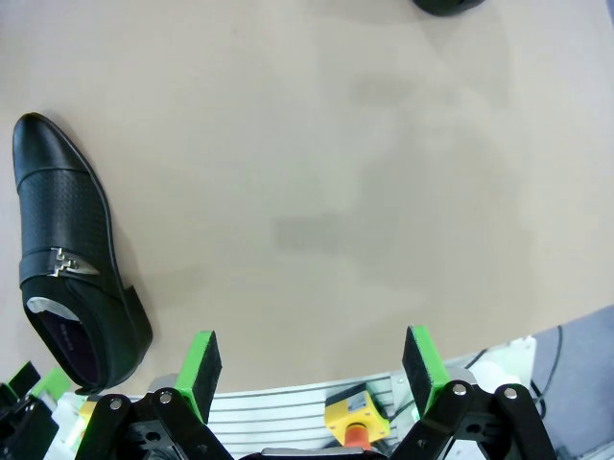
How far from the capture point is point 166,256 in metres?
0.302

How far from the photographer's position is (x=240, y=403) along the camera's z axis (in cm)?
52.7

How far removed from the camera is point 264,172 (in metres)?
0.275

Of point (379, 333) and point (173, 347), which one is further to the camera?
point (173, 347)

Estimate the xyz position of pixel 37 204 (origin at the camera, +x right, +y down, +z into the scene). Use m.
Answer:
(-0.243, -0.030, 0.245)

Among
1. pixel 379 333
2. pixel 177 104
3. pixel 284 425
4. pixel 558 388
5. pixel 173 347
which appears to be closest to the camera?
pixel 177 104

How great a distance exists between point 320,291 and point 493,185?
6.98 inches

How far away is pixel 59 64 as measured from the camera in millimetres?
250

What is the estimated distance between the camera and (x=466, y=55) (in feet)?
0.769

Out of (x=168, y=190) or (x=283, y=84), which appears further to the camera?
(x=168, y=190)

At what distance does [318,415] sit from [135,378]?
30.8cm

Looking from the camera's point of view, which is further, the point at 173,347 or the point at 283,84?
the point at 173,347

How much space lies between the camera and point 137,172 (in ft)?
0.918

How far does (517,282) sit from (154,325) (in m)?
0.364

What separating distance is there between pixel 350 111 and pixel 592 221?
26.7cm

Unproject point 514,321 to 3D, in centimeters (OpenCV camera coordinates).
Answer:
(21.1, 8.6, 30.4)

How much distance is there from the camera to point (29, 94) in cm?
25.9

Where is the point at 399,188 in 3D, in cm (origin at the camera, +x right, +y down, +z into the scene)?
(7.4, -4.0, 27.2)

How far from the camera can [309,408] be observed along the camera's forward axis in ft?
1.710

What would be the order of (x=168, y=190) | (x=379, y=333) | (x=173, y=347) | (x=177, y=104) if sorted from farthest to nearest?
(x=173, y=347) → (x=379, y=333) → (x=168, y=190) → (x=177, y=104)

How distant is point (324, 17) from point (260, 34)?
52 millimetres

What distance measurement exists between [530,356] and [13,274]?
2.467 ft

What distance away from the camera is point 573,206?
0.264 metres
